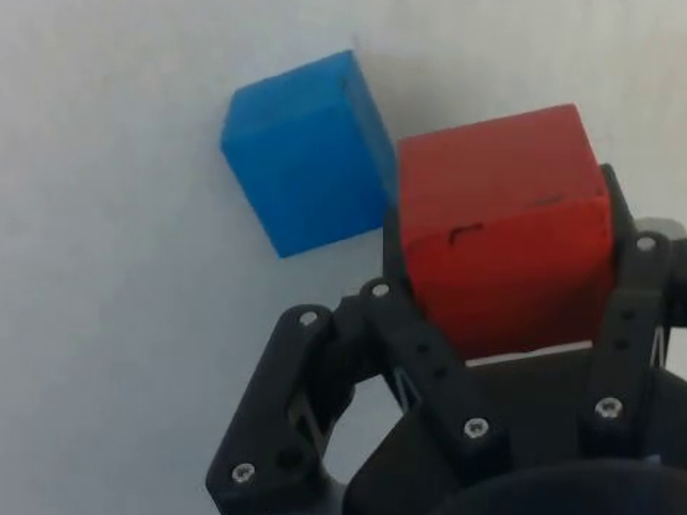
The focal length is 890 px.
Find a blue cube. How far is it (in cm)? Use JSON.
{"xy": [306, 151], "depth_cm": 30.8}
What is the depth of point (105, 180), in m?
0.370
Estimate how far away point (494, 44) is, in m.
0.335
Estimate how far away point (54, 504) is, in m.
0.491
